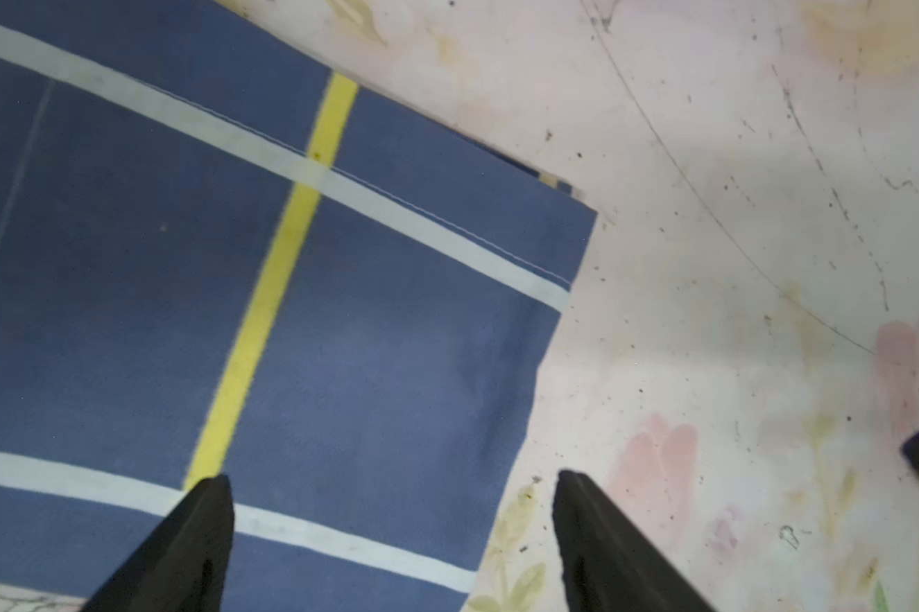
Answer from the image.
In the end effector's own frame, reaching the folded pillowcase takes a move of 2.9 inches to the left, 0.6 inches up and 2.2 inches forward.
